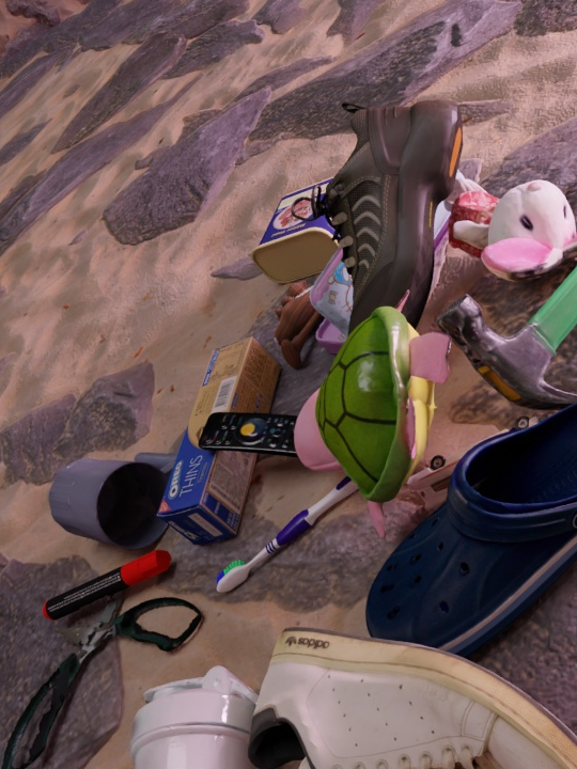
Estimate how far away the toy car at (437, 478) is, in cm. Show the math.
Edges: (416, 505), (524, 415)
Real size across the line of sight ≈ 10.4 cm
Size in pixels = √((524 - 416)² + (505 - 415)²) = 141 px
Focal length ≈ 980 px
Depth = focal length × real size / size in pixels = 980 × 10.4 / 141 = 72.3 cm
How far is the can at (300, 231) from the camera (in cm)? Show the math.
Edges: (331, 178), (274, 282)
Real size across the line of sight ≈ 13.2 cm
Size in pixels = √((331 - 274)² + (282 - 178)²) = 119 px
Depth = focal length × real size / size in pixels = 980 × 13.2 / 119 = 108.7 cm
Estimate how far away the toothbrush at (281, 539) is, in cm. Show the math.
Edges: (215, 591), (351, 479)
Real size across the line of sight ≈ 14.8 cm
Size in pixels = √((351 - 215)² + (591 - 479)²) = 176 px
Depth = focal length × real size / size in pixels = 980 × 14.8 / 176 = 82.4 cm
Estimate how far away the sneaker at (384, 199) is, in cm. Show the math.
Edges: (402, 106), (353, 328)
Real size across the line of sight ≈ 19.5 cm
Size in pixels = √((402 - 353)² + (328 - 106)²) = 227 px
Depth = focal length × real size / size in pixels = 980 × 19.5 / 227 = 84.2 cm
